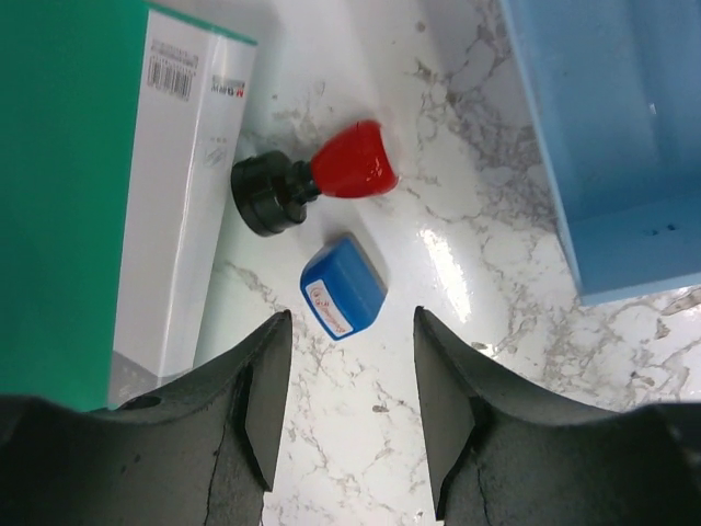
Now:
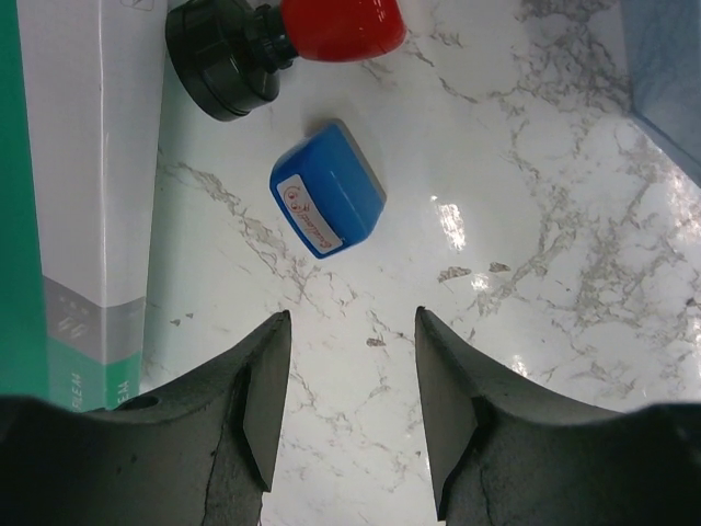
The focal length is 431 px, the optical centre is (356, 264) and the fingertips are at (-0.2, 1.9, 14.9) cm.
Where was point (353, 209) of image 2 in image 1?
[361, 300]
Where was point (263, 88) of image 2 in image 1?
[295, 214]
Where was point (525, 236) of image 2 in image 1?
[497, 321]
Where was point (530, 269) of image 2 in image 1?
[503, 347]
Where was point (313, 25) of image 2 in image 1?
[333, 176]
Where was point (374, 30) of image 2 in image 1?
[376, 179]
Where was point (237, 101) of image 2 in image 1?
[275, 224]
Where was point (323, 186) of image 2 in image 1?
[337, 283]
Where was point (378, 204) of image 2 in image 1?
[380, 296]
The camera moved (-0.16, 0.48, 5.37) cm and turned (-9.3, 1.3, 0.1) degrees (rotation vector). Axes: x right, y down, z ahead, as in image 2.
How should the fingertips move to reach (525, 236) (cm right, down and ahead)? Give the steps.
Match in image 1: (497, 321)
Lens distortion: small
With the camera's turn undone = (497, 321) rotated by (9.3, -1.3, -0.1) degrees = (485, 250)
Shift in x = 485 − 525 = -40 px
Pixels from centre = 485 − 356 = 129 px
Depth = (focal length × move right − pixels from centre × move ahead) / shift = (431 × (-0.16) − 129 × 5.37) / (-40) = (-68.96 − 692.73) / (-40) = -761.69 / (-40) = 19.0 cm
Right of the camera = (x − centre x) × depth / focal length = (525 − 356) × 19.0 / 431 = 7.5 cm
Down from the camera = (y − centre y) × depth / focal length = (236 − 264) × 19.0 / 431 = -1.2 cm
Offset = (right, down, depth) − fingertips = (7.5, -1.2, 19.0) − (-0.2, 1.9, 14.9) = (7.7, -3.1, 4.1) cm
Is that point where the fingertips would close? no
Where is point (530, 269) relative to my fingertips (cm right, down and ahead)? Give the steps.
Match in image 1: (503, 347)
Lens distortion: small
With the camera's turn undone = (503, 347) rotated by (9.3, -1.3, -0.1) degrees = (490, 275)
Shift in x = 490 − 530 = -40 px
Pixels from centre = 490 − 356 = 134 px
Depth = (focal length × move right − pixels from centre × move ahead) / shift = (431 × (-0.16) − 134 × 5.37) / (-40) = (-68.96 − 719.58) / (-40) = -788.54 / (-40) = 19.7 cm
Right of the camera = (x − centre x) × depth / focal length = (530 − 356) × 19.7 / 431 = 8.0 cm
Down from the camera = (y − centre y) × depth / focal length = (269 − 264) × 19.7 / 431 = 0.2 cm
Offset = (right, down, depth) − fingertips = (8.0, 0.2, 19.7) − (-0.2, 1.9, 14.9) = (8.2, -1.7, 4.8) cm
Is that point where the fingertips would close? no
